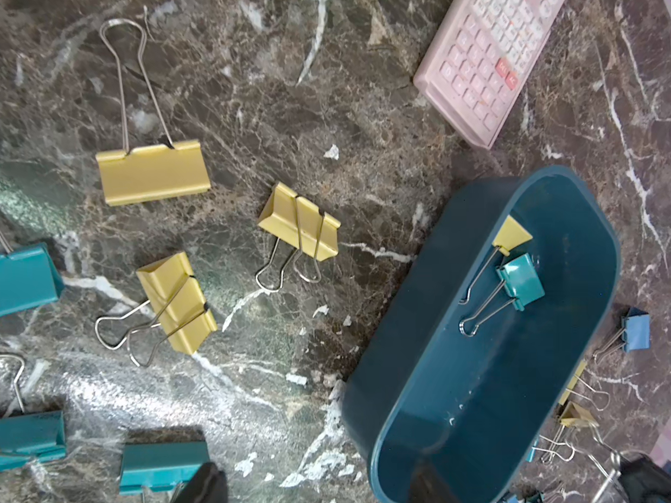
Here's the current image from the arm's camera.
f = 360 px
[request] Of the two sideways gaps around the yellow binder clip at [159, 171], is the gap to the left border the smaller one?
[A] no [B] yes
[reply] B
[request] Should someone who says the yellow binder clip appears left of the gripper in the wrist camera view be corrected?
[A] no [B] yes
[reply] A
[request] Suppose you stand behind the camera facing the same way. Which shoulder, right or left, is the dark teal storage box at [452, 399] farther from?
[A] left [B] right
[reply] A
